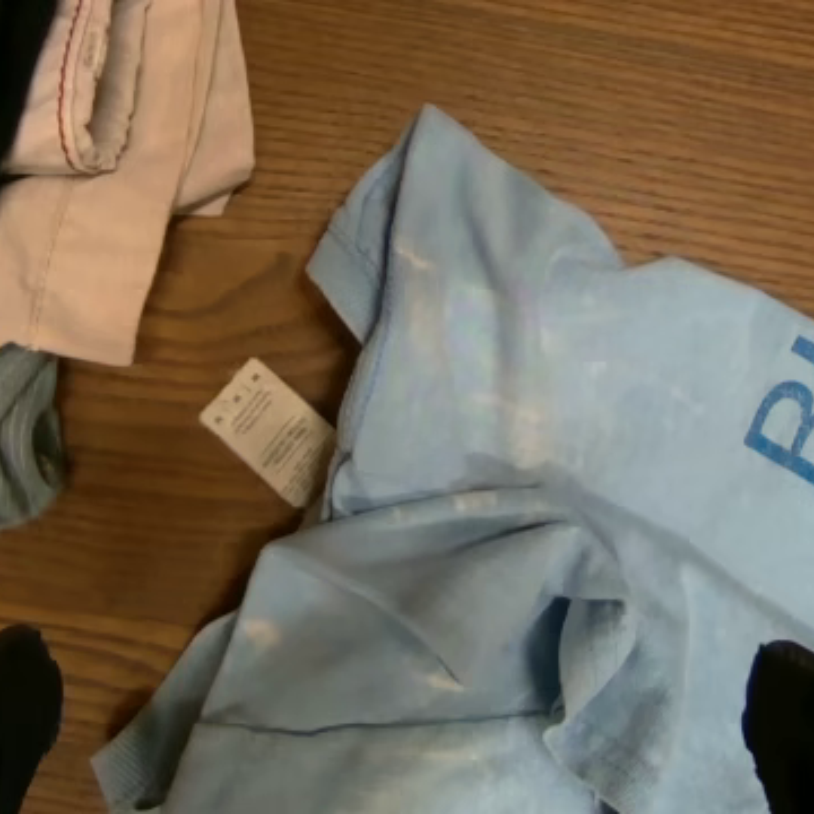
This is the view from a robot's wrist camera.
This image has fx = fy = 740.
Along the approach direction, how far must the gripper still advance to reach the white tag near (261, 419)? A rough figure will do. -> ~0.14 metres
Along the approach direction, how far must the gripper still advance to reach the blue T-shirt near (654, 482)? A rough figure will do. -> ~0.13 metres
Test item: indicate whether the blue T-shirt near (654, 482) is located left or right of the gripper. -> right
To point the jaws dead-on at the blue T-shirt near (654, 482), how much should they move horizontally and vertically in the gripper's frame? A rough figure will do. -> right by 0.08 metres; down by 0.05 metres
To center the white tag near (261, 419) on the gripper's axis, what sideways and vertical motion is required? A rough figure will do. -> left by 0.04 metres; down by 0.03 metres
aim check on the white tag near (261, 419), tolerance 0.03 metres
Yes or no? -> no
